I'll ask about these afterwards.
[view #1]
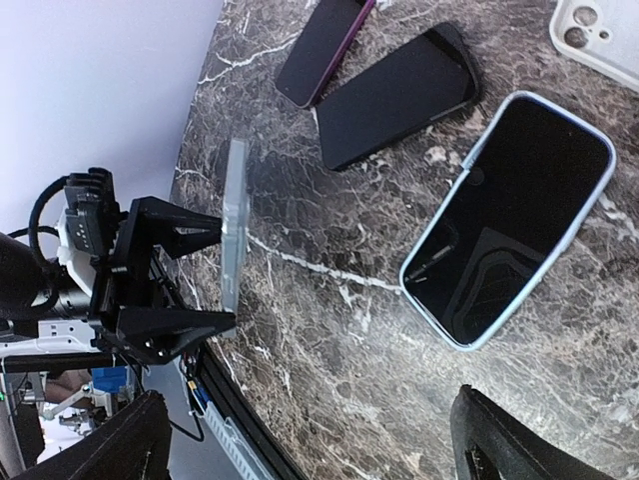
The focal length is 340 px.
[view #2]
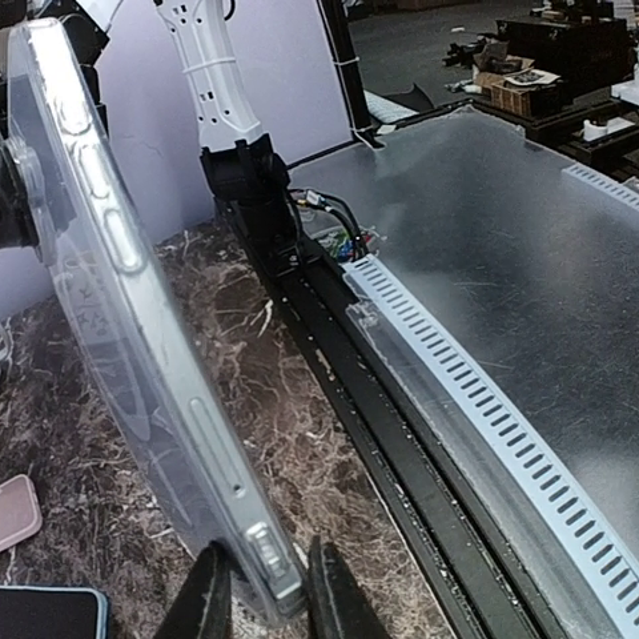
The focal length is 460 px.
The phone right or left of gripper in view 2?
left
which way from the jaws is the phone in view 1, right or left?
right
